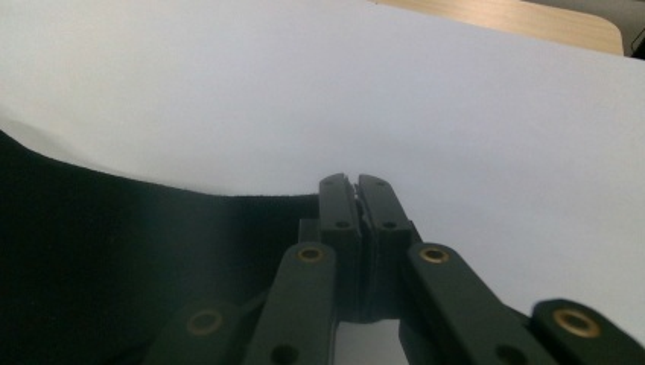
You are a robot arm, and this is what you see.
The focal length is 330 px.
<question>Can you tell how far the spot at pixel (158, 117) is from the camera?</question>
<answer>About 199 mm.</answer>
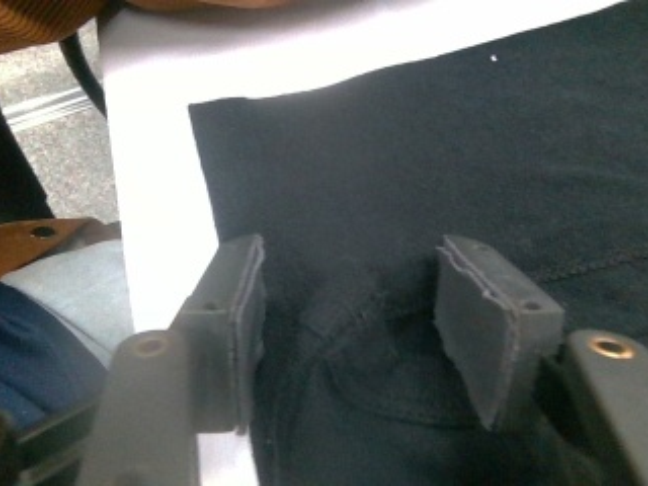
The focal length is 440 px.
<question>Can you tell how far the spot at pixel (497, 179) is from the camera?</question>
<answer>About 122 mm.</answer>
